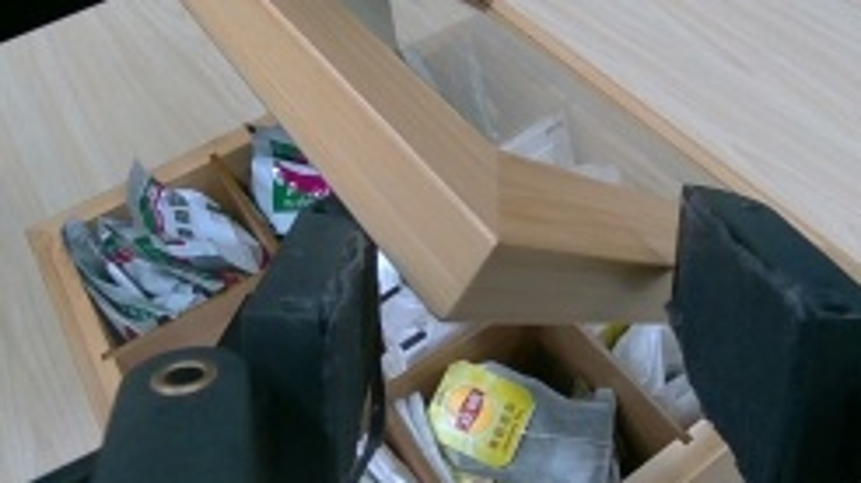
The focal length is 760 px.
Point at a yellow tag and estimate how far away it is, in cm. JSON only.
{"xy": [481, 411], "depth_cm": 25.5}
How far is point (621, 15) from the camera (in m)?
0.499
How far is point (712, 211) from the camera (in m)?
0.093
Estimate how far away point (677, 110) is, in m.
0.436
